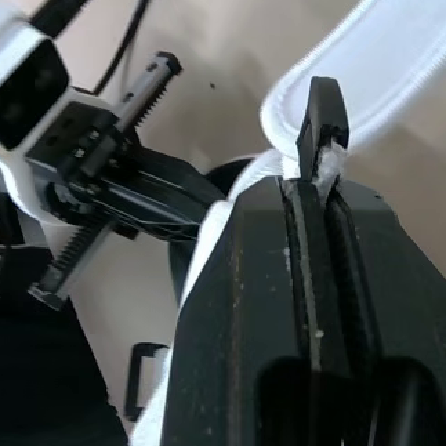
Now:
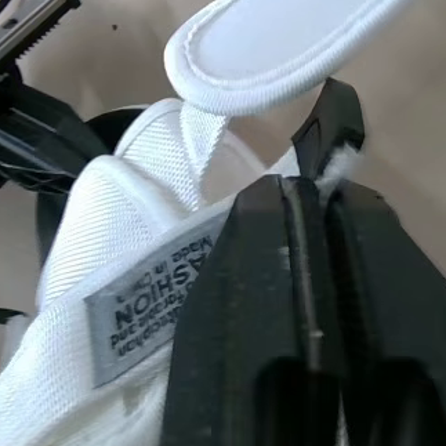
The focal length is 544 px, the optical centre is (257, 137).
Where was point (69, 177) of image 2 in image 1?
[196, 225]
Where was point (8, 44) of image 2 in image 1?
[129, 116]
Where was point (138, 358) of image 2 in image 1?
hidden
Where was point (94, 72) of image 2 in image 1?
[199, 129]
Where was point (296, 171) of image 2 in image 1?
on the gripper
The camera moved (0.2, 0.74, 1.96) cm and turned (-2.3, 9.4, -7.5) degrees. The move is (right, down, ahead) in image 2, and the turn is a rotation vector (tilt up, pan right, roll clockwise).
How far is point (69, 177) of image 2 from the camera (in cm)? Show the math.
In image 1: (196, 225)
Lens distortion: small
Corrected for the turn = (196, 225) rotated by (2.3, -9.4, 7.5) degrees = (94, 190)
Shift in x = 94 - 69 = 25 px
Pixels from centre = 94 - 257 = -163 px
Depth = (focal length * move right - pixels from centre * move ahead) / shift = (544 * 0.2 - (-163) * 1.96) / 25 = (108.8 - (-319.48)) / 25 = 428.28 / 25 = 17.1 cm
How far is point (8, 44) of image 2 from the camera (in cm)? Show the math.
In image 1: (129, 116)
Lens distortion: small
Corrected for the turn = (129, 116) rotated by (2.3, -9.4, 7.5) degrees = (35, 69)
Shift in x = 35 - 8 = 27 px
Pixels from centre = 35 - 257 = -222 px
Depth = (focal length * move right - pixels from centre * move ahead) / shift = (544 * 0.2 - (-222) * 1.96) / 27 = (108.8 - (-435.12)) / 27 = 543.92 / 27 = 20.1 cm
